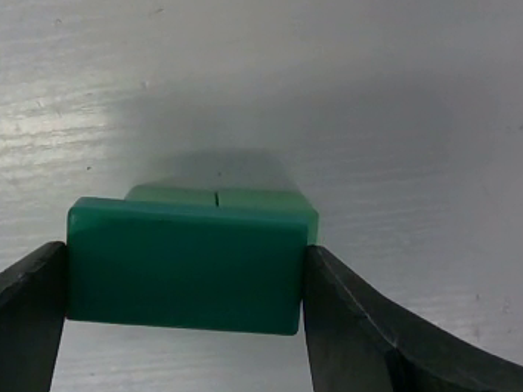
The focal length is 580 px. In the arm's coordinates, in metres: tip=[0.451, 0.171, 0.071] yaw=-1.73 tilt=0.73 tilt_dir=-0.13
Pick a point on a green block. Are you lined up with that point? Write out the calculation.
Green block: pixel (158, 264)
Going straight down, the gripper lands at: (183, 259)
Gap right in the picture ≈ -0.006 m
Gap up in the picture ≈ 0.000 m
Picture right, in the arm's axes = (cos(yaw), sin(yaw)) = (cos(-1.73), sin(-1.73)) = (-0.159, -0.987)
Picture up, in the arm's axes = (-sin(yaw), cos(yaw)) = (0.987, -0.159)
Move = gap right × picture right + gap up × picture up = -0.006 × (-0.159, -0.987) + 0.000 × (0.987, -0.159) = (0.001, 0.006) m
New position = tip + move = (0.451, 0.171) + (0.001, 0.006) = (0.452, 0.177) m
Distance to move = √(0.001² + 0.006²) = 0.006 m
Lined up (within 0.02 m)? 0.006 < 0.02, so yes
